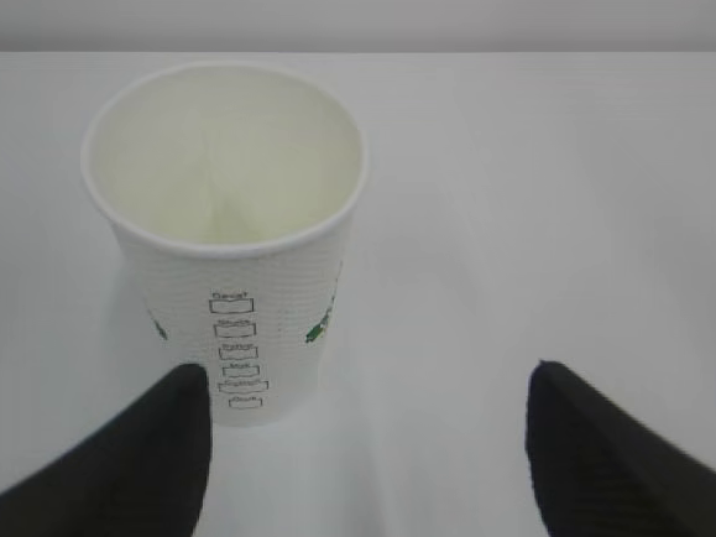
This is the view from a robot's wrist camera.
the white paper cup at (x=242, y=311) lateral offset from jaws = 3.5 centimeters to the left
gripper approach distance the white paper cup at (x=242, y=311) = 5.4 centimeters
